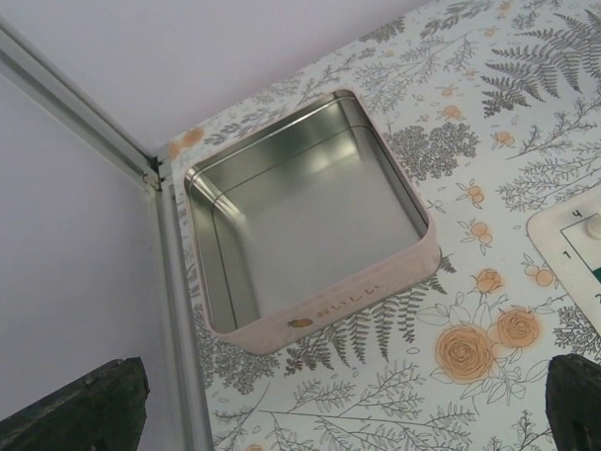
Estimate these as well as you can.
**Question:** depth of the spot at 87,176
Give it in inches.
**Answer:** That's 18.3 inches.

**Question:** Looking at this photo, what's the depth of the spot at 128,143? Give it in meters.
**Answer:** Roughly 0.541 meters.

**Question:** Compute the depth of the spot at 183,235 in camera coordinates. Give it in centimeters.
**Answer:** 45.9 centimeters or so.

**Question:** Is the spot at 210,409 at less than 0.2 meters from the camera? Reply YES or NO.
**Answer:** NO

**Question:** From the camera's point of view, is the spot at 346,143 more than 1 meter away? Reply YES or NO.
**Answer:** NO

